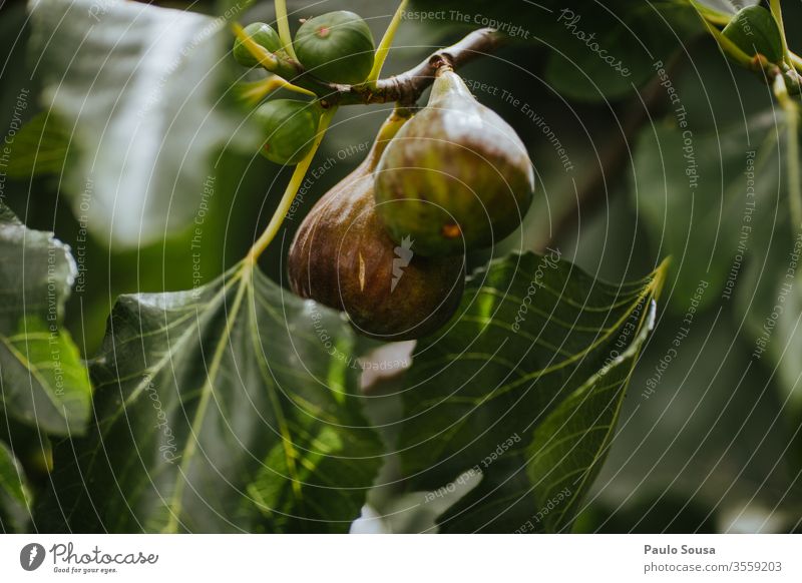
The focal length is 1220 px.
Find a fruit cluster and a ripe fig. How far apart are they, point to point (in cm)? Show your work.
Fruit cluster: pixel (397, 189), depth ≈ 29.6 cm
Ripe fig: pixel (371, 263), depth ≈ 31.7 cm
Gap in the image plane ≈ 1.9 cm
Depth gap = 31.7 - 29.6 = 2.1 cm
Distance = √(gap in the image plane² + depth gap²) = √(1.9² + 2.1²) = 2.8 cm
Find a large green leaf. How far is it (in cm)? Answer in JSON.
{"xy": [219, 417], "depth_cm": 39.8}
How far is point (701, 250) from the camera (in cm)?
40.6
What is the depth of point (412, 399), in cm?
39.9
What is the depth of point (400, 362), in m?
0.404
